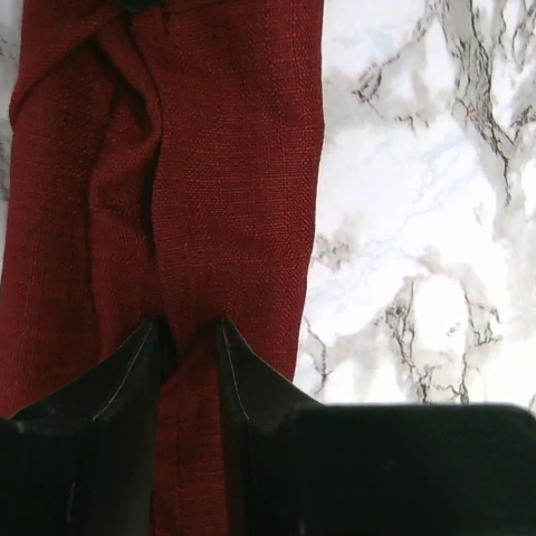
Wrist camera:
Operator: how far left-right is the cloth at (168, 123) relative to the hand
Report lengths in cm.
Robot: Left: 0.6 cm.
Operator: What depth would a depth sensor at the camera report for the cloth (cm)?
Robot: About 13.0 cm.
